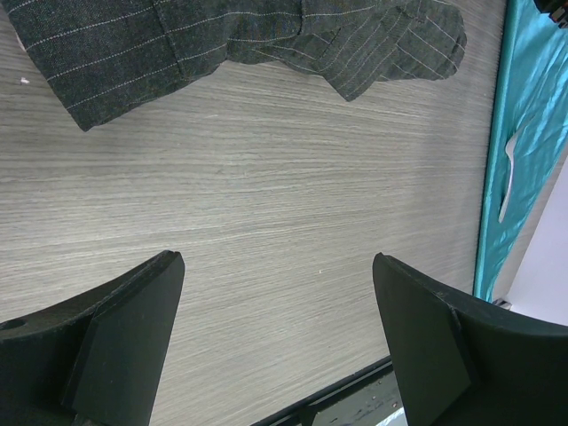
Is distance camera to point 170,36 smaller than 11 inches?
Yes.

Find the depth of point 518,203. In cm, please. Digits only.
58.8

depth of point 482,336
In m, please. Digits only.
0.068

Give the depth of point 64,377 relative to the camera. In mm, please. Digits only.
67

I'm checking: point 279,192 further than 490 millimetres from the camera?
No.

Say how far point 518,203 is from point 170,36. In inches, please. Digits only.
24.9

